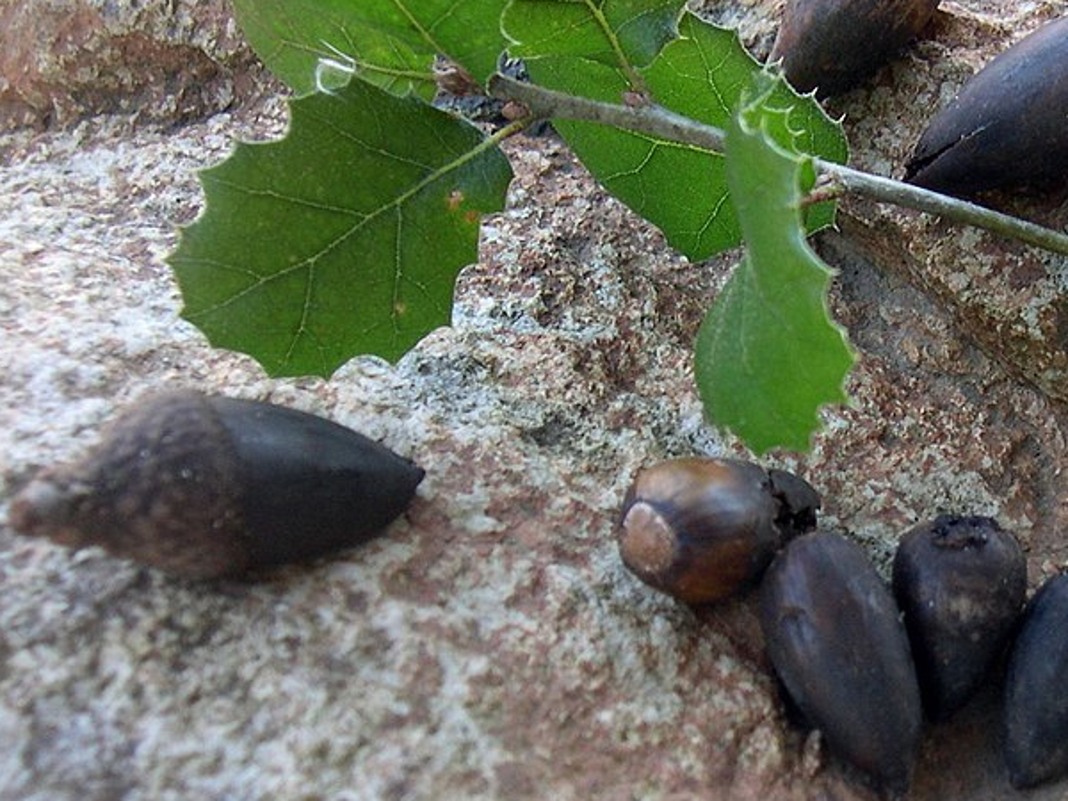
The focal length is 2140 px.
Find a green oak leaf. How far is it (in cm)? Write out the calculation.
Position in the image: (771, 303)
Endpoints: (768, 89), (775, 445)
Apparent size = sqrt((775 - 768)^2 + (445 - 89)^2) = 356 px
Real size ≈ 3.4 cm
Distance from the camera = focal length * real size / apparent size = 2140 * 3.4 / 356 = 20.4 cm
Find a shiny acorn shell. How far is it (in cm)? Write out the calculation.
Position in the image: (219, 486)
Endpoints: (13, 501), (422, 476)
Apparent size = sqrt((422 - 13)^2 + (501 - 476)^2) = 410 px
Real size ≈ 4.0 cm
Distance from the camera = focal length * real size / apparent size = 2140 * 4.0 / 410 = 20.9 cm
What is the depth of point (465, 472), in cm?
23.0
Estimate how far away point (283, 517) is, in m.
0.21
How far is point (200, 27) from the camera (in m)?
0.29
